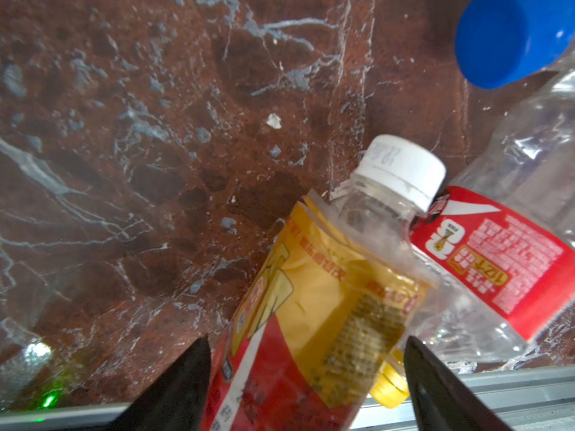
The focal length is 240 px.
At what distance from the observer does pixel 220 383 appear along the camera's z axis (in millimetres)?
88

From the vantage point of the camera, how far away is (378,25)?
9.7cm

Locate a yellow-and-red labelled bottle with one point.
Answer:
(318,298)

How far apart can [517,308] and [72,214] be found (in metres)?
0.17

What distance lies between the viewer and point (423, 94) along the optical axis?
109 millimetres

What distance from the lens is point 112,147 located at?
0.10 metres

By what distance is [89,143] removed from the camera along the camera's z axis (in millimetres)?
98

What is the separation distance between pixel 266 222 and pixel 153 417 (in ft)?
0.24

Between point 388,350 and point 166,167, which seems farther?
point 166,167

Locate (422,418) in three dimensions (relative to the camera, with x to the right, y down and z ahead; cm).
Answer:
(4.5, 6.3, 7.8)

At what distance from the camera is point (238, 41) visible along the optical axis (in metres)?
0.09

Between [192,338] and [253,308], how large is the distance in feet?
0.22

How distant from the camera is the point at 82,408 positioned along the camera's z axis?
13.6 centimetres

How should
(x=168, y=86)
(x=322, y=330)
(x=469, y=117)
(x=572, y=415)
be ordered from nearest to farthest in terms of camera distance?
(x=322, y=330), (x=168, y=86), (x=469, y=117), (x=572, y=415)

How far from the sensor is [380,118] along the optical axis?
110 mm

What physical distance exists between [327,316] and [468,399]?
41mm

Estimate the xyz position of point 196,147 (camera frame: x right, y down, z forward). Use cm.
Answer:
(-3.7, -2.6, 10.3)

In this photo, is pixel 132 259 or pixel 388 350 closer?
pixel 388 350
